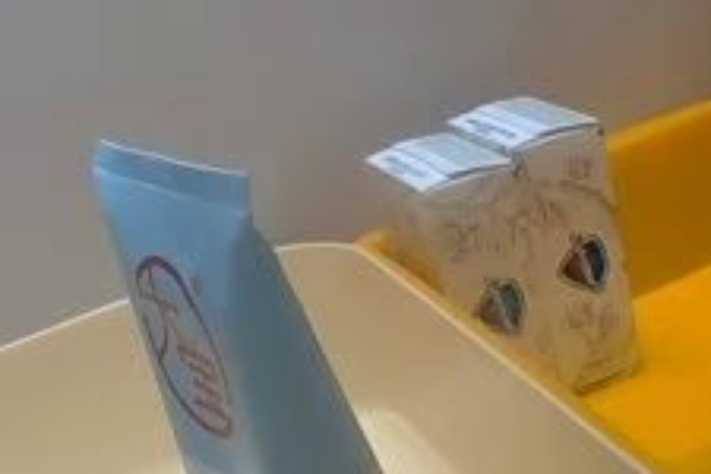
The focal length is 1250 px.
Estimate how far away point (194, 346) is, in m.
0.241
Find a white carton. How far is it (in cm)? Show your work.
Pixel: (579, 279)
Endpoints: (515, 100), (626, 372)
Apparent size = √((626 - 515)² + (372 - 100)²) = 294 px
Physical size ≈ 10.9 cm
Distance = focal length · physical size / apparent size = 1250 · 10.9 / 294 = 46.3 cm
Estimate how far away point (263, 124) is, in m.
0.470
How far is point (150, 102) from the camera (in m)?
0.451
